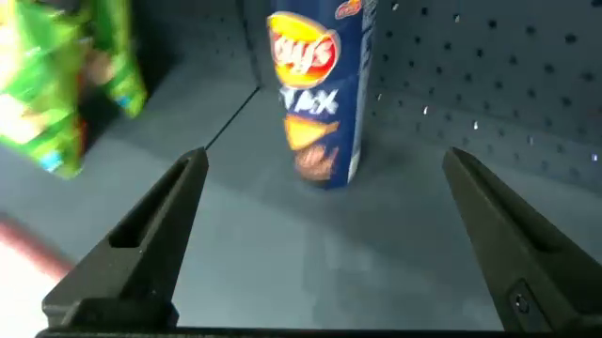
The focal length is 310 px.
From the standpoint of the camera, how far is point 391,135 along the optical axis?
1.137 feet

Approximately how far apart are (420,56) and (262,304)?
256 mm

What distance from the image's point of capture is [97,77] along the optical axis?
1.258ft

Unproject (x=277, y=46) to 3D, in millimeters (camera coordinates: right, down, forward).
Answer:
(-14, -74, 185)

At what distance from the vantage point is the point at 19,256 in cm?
29.4

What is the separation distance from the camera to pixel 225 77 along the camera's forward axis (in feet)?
1.41

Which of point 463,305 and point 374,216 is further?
point 374,216

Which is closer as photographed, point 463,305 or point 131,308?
point 131,308

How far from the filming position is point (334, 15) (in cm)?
16.0

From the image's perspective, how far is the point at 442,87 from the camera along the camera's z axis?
0.955 ft

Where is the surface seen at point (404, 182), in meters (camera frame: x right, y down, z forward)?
(0.106, 0.013, 0.313)

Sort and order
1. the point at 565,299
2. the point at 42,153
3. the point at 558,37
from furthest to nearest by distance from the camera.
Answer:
the point at 42,153 → the point at 558,37 → the point at 565,299

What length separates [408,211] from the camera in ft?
0.96

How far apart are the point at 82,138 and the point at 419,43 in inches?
14.90

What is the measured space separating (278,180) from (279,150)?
0.133 feet

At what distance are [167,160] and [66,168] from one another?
11.0 cm

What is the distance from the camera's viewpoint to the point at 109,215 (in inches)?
12.27

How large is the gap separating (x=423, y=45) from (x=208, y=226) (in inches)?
10.14

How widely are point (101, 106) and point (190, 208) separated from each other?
0.40m

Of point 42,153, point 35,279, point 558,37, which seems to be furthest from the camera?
point 42,153

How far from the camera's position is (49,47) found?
0.29 m

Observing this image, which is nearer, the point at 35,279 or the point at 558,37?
the point at 558,37

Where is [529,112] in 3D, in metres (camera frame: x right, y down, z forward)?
(0.202, -0.051, 0.271)
